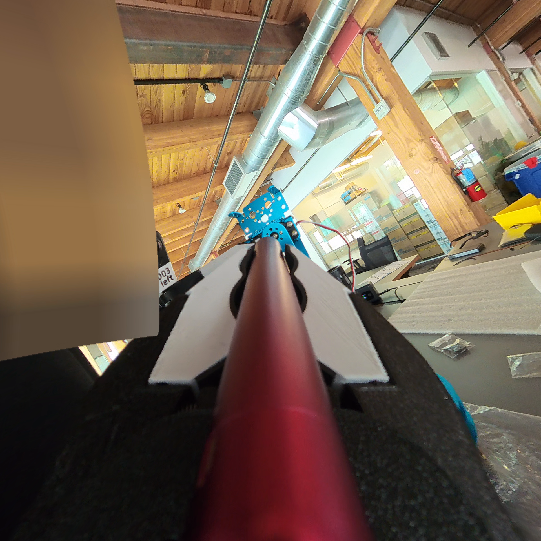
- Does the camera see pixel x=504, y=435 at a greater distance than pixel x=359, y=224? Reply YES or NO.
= NO
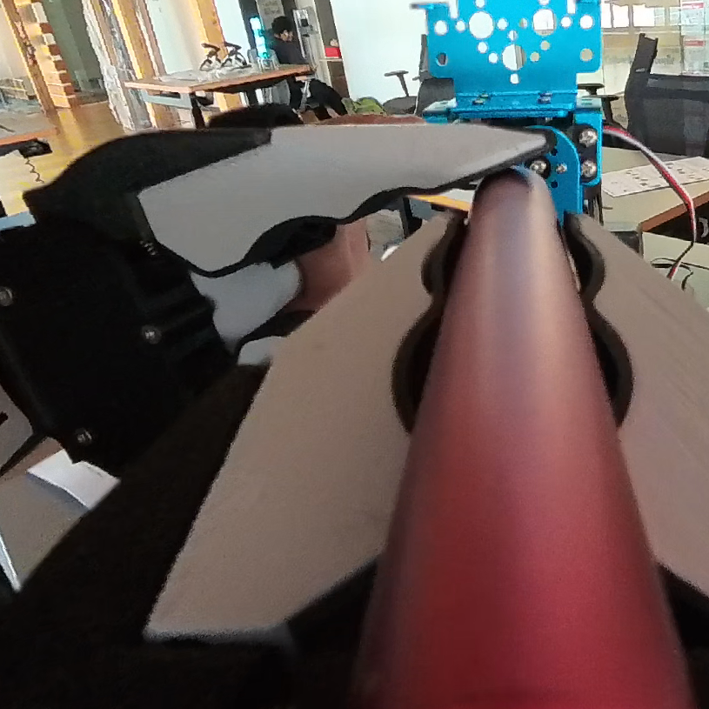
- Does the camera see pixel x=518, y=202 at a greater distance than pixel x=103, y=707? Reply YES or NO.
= YES
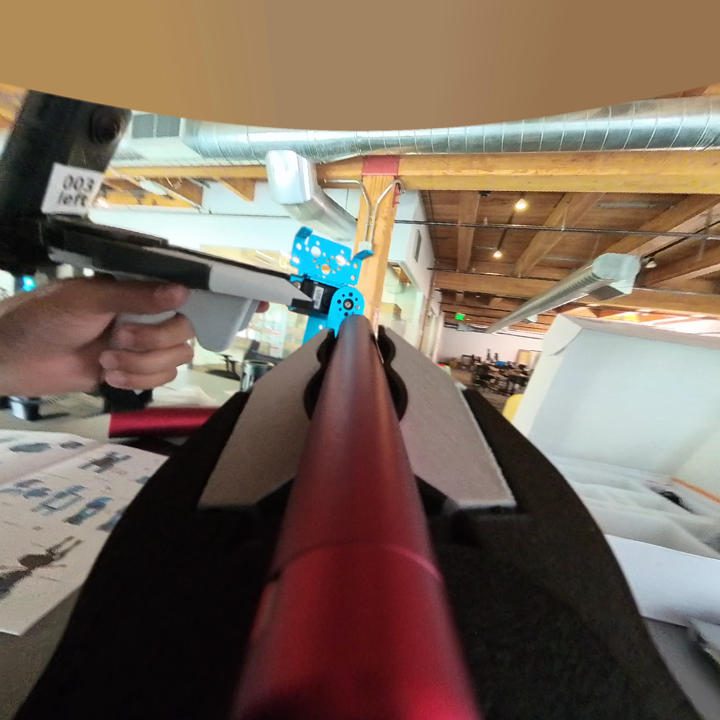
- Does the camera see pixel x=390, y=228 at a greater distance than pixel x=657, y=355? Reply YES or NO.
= YES
